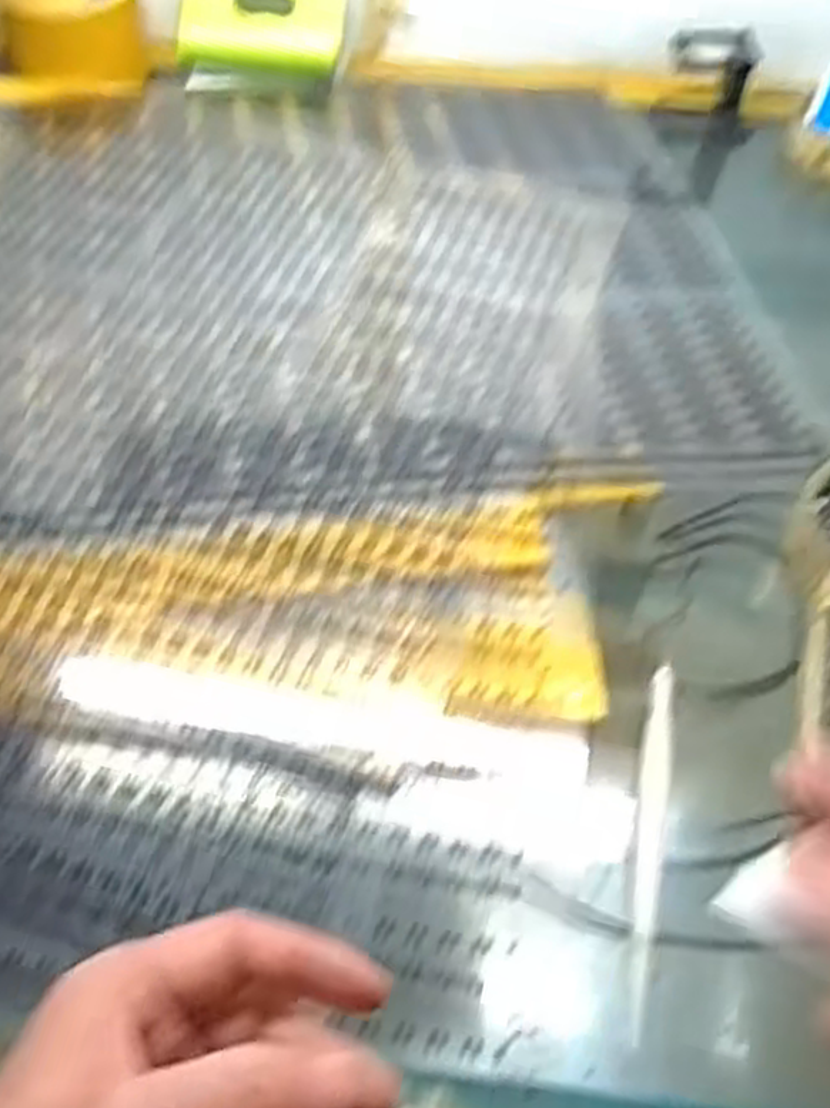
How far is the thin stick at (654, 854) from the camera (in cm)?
34.3
